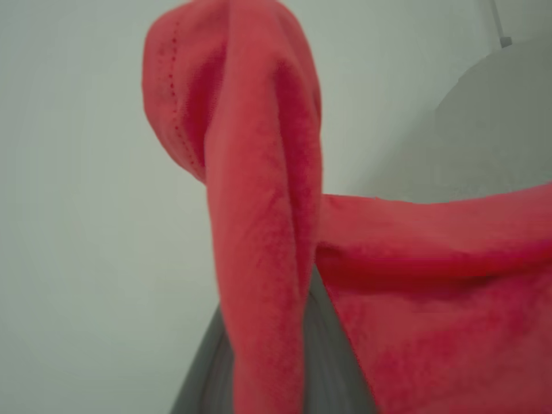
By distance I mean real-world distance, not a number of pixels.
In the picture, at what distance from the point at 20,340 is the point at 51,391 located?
0.266 ft

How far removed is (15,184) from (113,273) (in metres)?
0.149

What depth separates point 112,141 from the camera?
0.338 m

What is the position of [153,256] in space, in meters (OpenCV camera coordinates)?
(-0.170, 0.068, 0.391)

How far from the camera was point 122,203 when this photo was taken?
35.5cm

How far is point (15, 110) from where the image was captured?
0.276 m

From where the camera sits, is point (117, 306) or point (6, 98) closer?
point (6, 98)

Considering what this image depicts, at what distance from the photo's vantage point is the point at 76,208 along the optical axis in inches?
12.78

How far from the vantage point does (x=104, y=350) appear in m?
0.365

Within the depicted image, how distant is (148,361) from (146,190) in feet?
0.813

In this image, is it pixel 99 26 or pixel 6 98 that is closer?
pixel 6 98

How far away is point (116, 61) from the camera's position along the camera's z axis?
33.0cm

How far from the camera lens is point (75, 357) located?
342 mm

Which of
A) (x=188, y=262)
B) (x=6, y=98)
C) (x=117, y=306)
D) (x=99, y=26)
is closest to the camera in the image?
(x=6, y=98)

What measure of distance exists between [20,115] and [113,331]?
0.281m

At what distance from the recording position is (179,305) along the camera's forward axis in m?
0.423

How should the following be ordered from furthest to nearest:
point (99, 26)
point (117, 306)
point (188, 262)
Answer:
point (188, 262)
point (117, 306)
point (99, 26)

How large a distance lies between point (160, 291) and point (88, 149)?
0.694 ft

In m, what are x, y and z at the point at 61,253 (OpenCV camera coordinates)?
(-0.251, 0.055, 0.320)

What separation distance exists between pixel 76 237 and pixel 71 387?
0.194 meters

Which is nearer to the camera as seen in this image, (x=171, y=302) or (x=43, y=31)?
(x=43, y=31)

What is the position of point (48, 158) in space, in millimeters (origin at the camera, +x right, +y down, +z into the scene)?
(-251, -53, 300)

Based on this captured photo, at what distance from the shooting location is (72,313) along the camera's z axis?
33.5 centimetres
